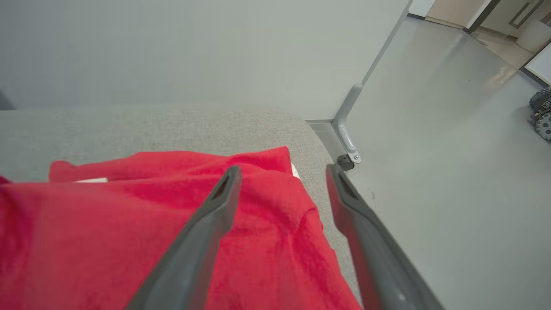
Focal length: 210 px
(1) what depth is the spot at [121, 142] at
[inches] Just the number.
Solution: 9
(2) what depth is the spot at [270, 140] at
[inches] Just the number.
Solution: 12
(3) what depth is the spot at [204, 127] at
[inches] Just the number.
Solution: 11
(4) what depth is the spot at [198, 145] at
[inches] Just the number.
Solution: 10
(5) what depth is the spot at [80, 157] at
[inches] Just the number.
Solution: 8
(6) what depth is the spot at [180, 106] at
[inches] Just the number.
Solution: 12
